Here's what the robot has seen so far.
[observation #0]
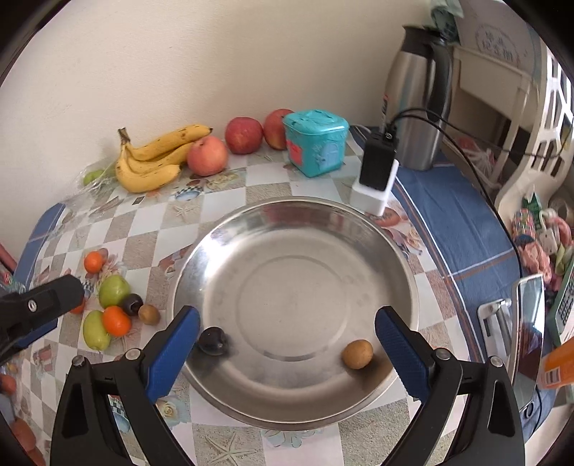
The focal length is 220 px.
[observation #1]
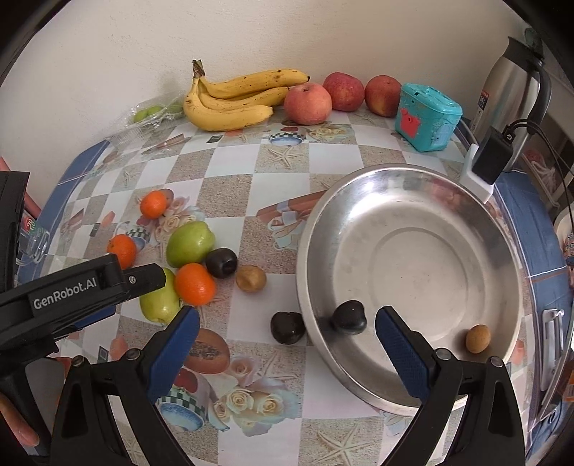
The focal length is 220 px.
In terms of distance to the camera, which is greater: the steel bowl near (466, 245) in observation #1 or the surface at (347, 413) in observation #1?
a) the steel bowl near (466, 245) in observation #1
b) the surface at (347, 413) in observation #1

a

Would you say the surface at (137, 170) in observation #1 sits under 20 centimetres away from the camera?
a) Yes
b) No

b

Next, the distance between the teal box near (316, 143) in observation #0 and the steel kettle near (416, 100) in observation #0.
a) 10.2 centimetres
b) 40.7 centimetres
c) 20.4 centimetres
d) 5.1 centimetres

c

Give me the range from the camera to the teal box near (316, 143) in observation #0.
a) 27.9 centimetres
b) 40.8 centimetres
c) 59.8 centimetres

a

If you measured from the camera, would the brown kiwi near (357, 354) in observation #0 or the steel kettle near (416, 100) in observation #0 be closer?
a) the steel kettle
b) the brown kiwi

b

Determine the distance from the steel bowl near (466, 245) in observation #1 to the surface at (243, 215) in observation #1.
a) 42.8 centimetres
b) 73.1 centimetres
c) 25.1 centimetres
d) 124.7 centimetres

c

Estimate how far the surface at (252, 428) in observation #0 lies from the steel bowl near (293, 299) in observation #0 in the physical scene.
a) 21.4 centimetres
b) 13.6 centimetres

b

